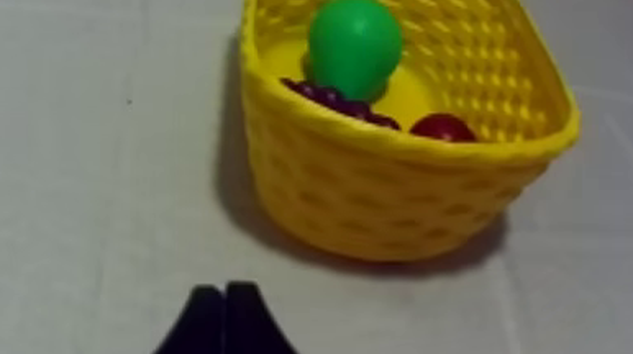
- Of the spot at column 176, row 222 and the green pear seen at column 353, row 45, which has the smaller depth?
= spot at column 176, row 222
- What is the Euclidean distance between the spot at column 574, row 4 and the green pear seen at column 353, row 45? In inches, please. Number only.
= 16.4
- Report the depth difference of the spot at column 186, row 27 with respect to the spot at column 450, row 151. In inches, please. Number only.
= 7.7
